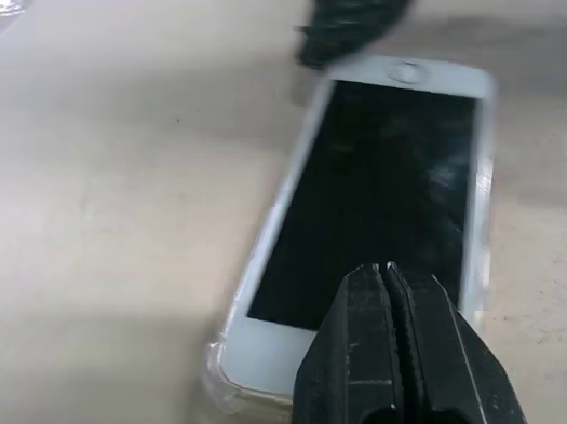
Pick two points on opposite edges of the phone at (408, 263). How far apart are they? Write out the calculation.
Physical size ~ 6.2 cm
Edges: (273, 207), (482, 294)
Size in the image = sqrt((482 - 273)**2 + (294 - 207)**2) = 226 px
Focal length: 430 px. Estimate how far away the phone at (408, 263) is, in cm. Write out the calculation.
Depth = focal length * physical size / size in the image = 430 * 6.2 / 226 = 11.8 cm
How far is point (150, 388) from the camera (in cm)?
9.9
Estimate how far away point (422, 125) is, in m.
0.14
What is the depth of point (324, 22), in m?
0.15
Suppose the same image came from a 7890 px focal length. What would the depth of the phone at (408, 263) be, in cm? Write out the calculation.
Depth = focal length * physical size / size in the image = 7890 * 6.2 / 226 = 216.5 cm
